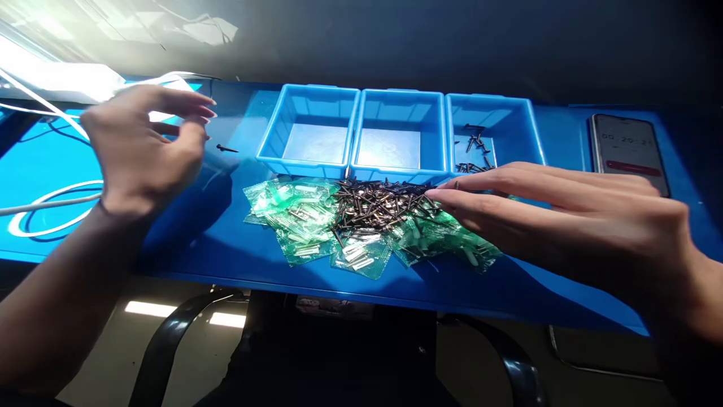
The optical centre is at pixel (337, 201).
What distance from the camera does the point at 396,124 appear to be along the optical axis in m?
0.26

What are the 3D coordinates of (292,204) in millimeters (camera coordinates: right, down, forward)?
(-51, 4, 202)

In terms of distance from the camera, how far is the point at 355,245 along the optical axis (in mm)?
196

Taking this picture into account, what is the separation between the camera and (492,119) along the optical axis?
24.0 cm

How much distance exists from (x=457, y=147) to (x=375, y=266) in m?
0.23

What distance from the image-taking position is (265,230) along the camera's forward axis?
208 mm

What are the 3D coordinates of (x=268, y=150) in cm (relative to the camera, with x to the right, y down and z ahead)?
(-7.7, -7.5, 19.9)

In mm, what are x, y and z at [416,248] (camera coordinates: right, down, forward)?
(86, 68, 193)

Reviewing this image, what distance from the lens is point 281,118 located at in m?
0.21

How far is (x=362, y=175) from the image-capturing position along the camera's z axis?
0.22 metres

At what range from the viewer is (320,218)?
20.2 cm

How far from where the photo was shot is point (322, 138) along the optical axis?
0.803 feet

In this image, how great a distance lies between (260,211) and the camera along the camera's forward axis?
0.666 ft

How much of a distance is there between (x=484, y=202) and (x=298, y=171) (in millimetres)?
186
